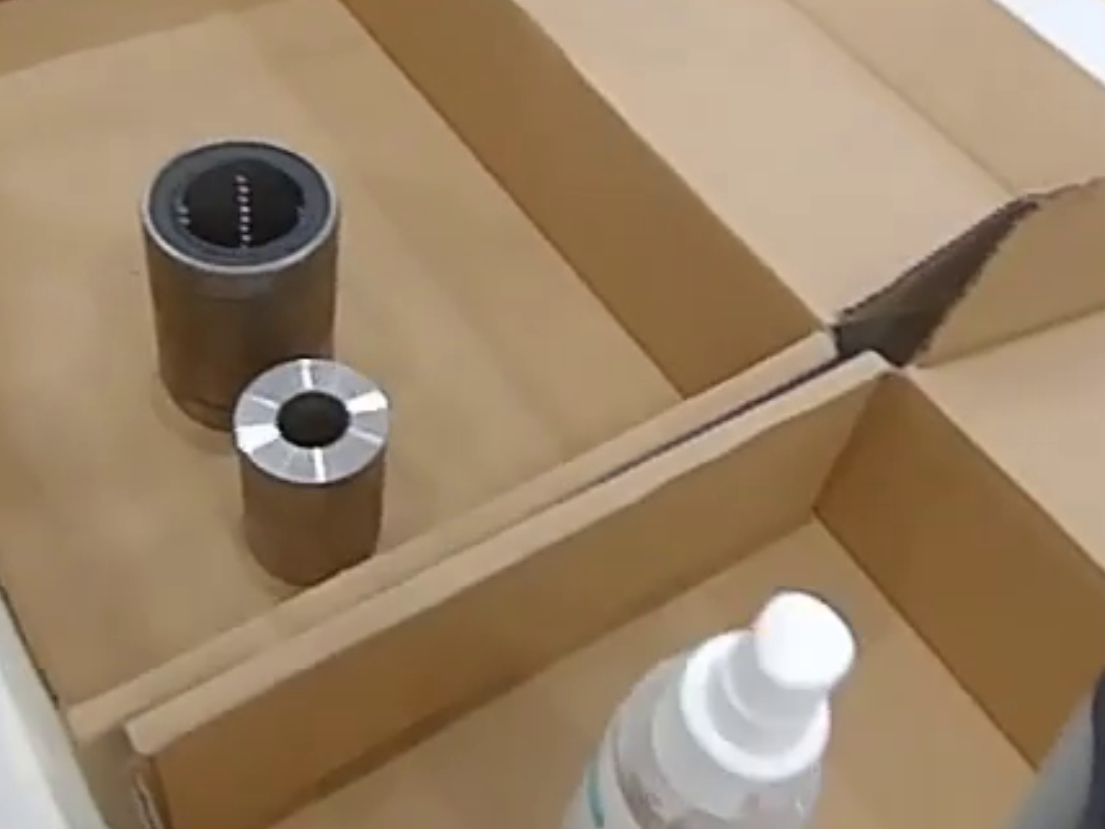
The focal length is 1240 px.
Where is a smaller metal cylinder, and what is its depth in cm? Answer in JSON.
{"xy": [308, 468], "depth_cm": 29.8}
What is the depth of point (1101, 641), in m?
0.300
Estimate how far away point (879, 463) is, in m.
0.342
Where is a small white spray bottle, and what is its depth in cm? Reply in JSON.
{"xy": [693, 809], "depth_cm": 21.1}
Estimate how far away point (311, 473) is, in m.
0.298
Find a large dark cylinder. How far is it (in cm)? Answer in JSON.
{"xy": [236, 282], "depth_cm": 31.2}
